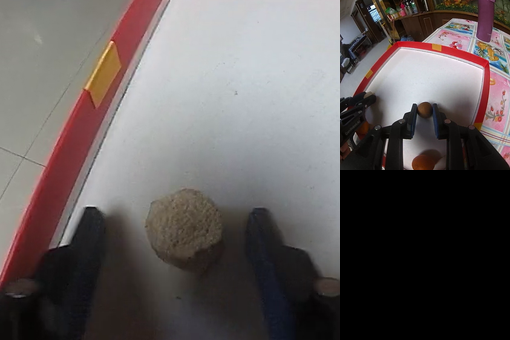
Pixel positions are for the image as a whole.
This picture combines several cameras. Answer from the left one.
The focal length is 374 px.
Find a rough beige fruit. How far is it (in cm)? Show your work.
Location: (184, 235)
Edges: (146, 216), (222, 240)
Apparent span = sqrt((222 - 146)^2 + (240 - 216)^2) = 80 px
Actual span ≈ 2.5 cm
Depth = focal length * actual span / apparent span = 374 * 2.5 / 80 = 11.7 cm
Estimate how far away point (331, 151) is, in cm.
14.2
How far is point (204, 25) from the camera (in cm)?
18.1
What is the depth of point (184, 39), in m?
0.177
